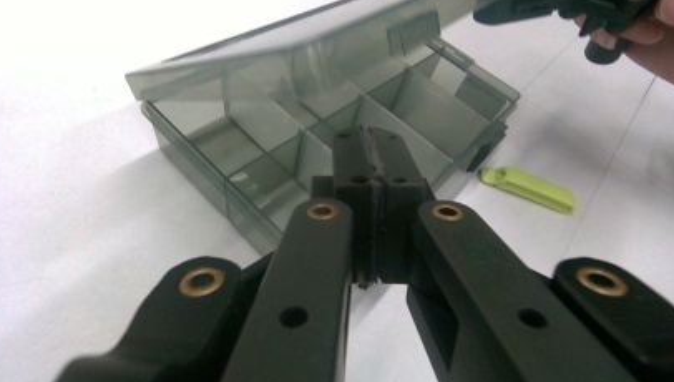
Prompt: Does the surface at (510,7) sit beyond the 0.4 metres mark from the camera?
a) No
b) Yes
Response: a

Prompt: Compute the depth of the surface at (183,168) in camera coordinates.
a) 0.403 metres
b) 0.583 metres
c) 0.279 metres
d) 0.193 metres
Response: d

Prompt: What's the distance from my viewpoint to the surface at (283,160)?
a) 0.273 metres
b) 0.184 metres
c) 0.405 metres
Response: b

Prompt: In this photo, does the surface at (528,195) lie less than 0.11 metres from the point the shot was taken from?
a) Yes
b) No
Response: b

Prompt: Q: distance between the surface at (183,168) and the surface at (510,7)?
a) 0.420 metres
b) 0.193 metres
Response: b

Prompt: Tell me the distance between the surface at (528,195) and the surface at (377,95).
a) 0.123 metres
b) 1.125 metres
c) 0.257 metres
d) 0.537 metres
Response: a

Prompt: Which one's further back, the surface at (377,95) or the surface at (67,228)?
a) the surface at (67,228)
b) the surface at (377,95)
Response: b

